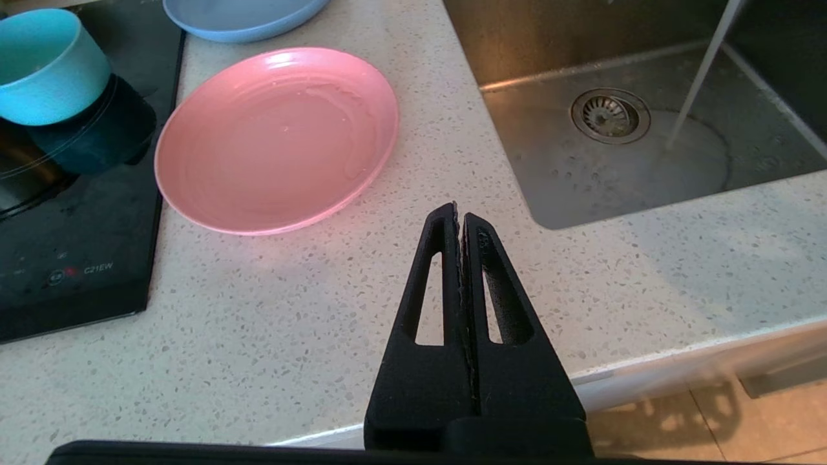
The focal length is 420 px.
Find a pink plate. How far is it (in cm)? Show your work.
Location: (278, 139)
Edge pixels: (163, 196), (392, 88)
Size in the image = √((392 - 163)² + (196 - 88)²) = 253 px
True size ≈ 19.8 cm
Distance from the camera = focal length × true size / size in the image = 420 × 19.8 / 253 = 32.9 cm
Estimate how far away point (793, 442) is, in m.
0.814
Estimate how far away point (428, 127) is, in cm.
36.3
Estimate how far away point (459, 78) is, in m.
0.393
